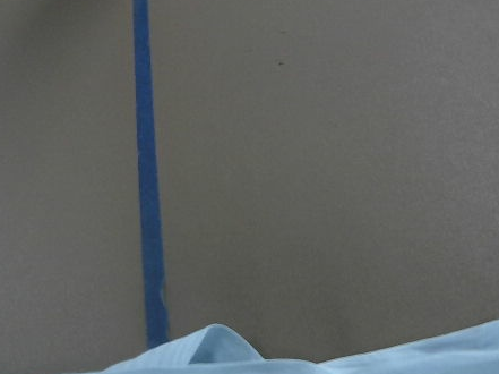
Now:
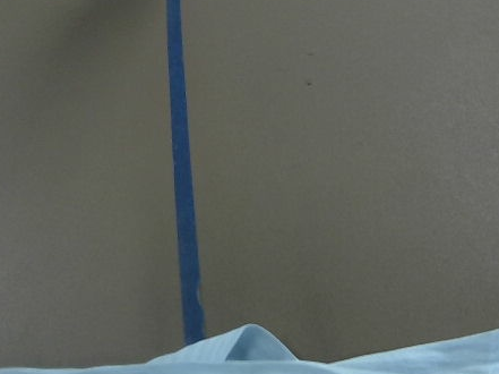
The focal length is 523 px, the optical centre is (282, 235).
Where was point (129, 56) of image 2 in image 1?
[94, 42]
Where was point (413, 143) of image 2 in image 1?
[392, 122]
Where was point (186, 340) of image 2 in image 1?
[148, 343]
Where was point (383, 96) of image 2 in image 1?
[359, 74]
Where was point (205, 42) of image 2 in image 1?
[173, 24]
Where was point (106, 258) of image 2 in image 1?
[67, 257]
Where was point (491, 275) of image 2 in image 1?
[478, 264]
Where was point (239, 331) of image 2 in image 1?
[203, 332]
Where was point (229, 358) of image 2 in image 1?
[192, 362]
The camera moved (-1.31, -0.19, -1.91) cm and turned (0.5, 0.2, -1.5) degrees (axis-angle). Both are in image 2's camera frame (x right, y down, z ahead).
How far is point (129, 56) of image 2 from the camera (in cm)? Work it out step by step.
Same point in image 1: (94, 42)
Lens distortion: small
With the camera's turn undone = (94, 42) rotated by (-0.5, -0.2, 1.5) degrees = (98, 42)
Parallax in x = 98 - 129 = -31 px
Pixels from centre = 98 - 282 = -184 px
Depth = (focal length · move right - pixels from centre · move ahead) / parallax = (523 · (-1.31) - (-184) · (-1.91)) / (-31) = (-685.13 - 351.44) / (-31) = -1036.57 / (-31) = 33.4 cm
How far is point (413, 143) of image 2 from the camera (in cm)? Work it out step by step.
Same point in image 1: (392, 122)
Lens distortion: small
With the camera's turn undone = (392, 122) rotated by (-0.5, -0.2, 1.5) degrees = (393, 130)
Parallax in x = 393 - 413 = -20 px
Pixels from centre = 393 - 282 = 111 px
Depth = (focal length · move right - pixels from centre · move ahead) / parallax = (523 · (-1.31) - 111 · (-1.91)) / (-20) = (-685.13 - (-212.01)) / (-20) = -473.12 / (-20) = 23.7 cm
